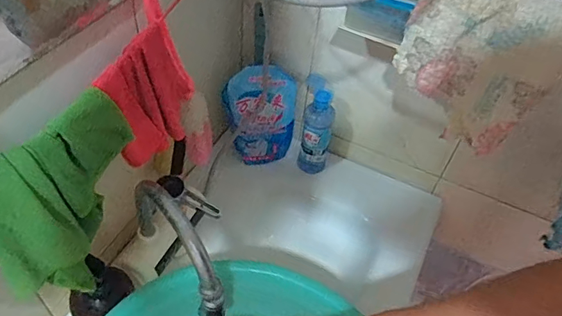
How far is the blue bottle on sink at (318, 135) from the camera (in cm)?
77.1
